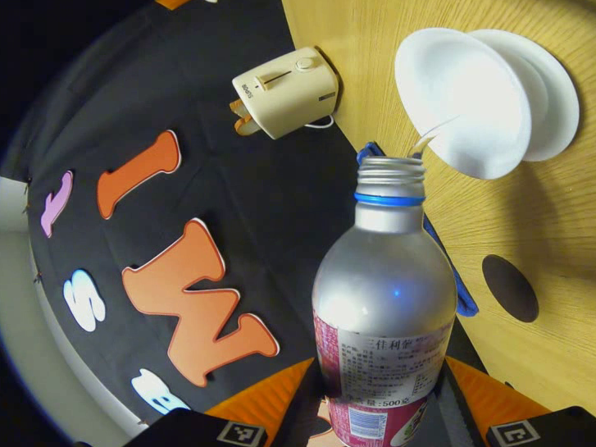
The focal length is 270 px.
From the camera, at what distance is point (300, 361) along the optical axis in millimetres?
515

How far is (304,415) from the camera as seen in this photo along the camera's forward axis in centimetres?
8.7

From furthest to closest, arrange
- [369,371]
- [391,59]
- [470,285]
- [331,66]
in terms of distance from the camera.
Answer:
1. [331,66]
2. [470,285]
3. [391,59]
4. [369,371]

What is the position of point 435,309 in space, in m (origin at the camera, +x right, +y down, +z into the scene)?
(0.049, 0.035, 0.080)

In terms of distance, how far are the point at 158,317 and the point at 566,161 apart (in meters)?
0.795

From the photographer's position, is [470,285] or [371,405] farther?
[470,285]

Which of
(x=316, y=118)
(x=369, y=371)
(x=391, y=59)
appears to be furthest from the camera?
(x=316, y=118)

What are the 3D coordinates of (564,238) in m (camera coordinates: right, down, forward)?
(0.183, 0.004, 0.113)

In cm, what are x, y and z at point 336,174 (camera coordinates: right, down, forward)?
(8.3, -12.8, 58.5)

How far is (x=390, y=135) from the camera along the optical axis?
35.4 centimetres

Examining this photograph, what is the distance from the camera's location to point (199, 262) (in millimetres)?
583

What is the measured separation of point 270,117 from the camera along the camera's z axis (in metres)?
0.431

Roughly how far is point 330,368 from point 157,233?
65.2 centimetres

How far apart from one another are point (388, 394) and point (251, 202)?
1.814 ft

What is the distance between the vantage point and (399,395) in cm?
8.2

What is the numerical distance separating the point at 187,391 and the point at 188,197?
590 mm

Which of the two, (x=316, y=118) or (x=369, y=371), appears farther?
(x=316, y=118)

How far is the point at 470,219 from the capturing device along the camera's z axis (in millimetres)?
244

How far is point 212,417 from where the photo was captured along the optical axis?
67 millimetres

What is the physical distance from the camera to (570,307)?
0.117 metres

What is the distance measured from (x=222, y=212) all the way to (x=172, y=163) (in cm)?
21.4

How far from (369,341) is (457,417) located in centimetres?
5.6
